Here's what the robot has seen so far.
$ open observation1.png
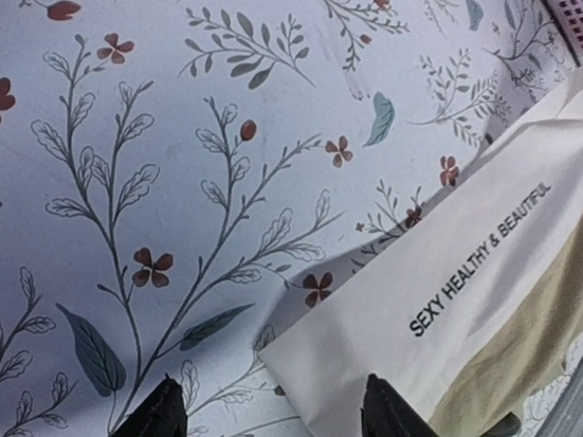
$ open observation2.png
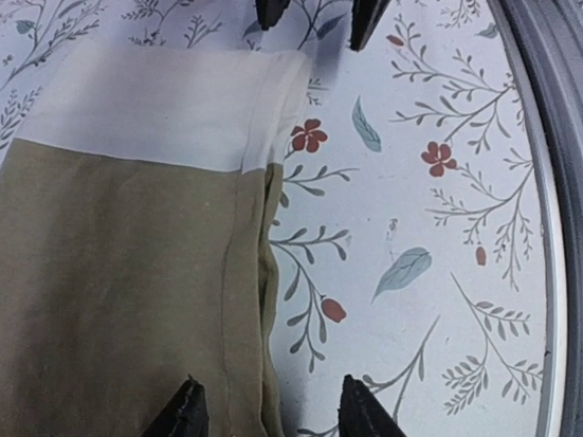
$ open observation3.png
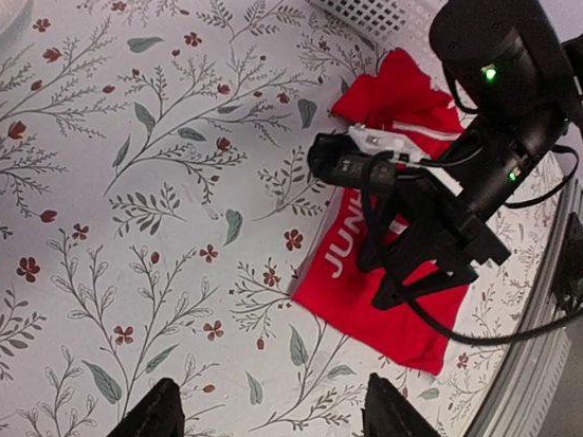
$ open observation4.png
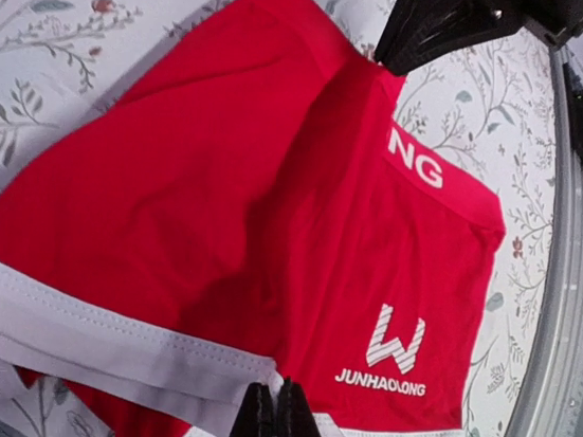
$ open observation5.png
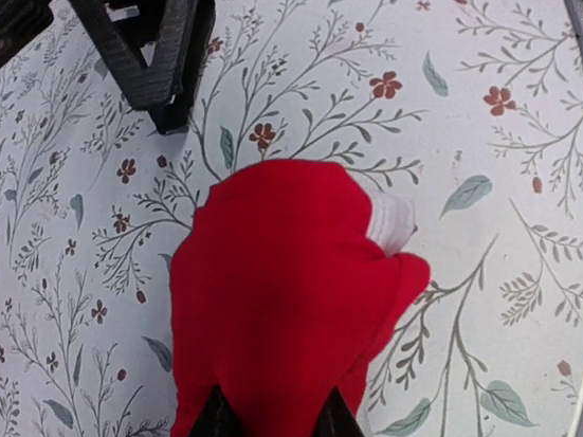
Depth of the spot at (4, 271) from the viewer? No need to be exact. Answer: 24cm.
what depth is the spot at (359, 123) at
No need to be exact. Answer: 18cm.
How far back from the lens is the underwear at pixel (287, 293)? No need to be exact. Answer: 7cm.
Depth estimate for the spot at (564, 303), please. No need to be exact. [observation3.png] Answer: 44cm.
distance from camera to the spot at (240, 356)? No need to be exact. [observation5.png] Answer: 7cm.
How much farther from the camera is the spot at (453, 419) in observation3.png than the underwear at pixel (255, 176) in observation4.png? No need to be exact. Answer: 16cm.
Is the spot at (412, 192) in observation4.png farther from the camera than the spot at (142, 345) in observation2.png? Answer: Yes.
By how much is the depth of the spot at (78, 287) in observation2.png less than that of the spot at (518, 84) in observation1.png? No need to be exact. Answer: 8cm.
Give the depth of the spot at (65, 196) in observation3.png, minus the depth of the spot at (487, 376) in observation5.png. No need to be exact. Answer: 8cm.
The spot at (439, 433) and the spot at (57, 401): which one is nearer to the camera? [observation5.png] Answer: The spot at (439, 433).
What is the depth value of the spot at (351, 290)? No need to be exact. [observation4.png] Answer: 16cm.
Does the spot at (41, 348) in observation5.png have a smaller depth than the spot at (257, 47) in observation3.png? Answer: Yes.
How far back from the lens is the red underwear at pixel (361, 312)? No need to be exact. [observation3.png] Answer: 29cm.
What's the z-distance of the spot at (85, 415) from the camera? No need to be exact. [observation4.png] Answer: 11cm.
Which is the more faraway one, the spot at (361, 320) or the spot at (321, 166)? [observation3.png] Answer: The spot at (361, 320).
